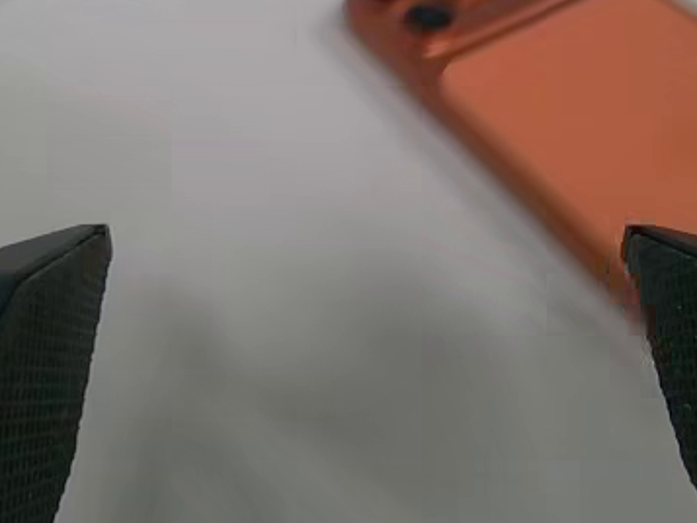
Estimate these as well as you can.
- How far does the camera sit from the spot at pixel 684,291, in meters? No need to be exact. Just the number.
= 0.09
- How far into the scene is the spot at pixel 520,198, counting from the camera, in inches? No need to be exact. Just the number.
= 7
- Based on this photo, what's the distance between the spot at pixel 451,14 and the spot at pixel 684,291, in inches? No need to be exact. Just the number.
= 5
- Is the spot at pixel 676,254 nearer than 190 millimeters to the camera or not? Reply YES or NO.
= YES
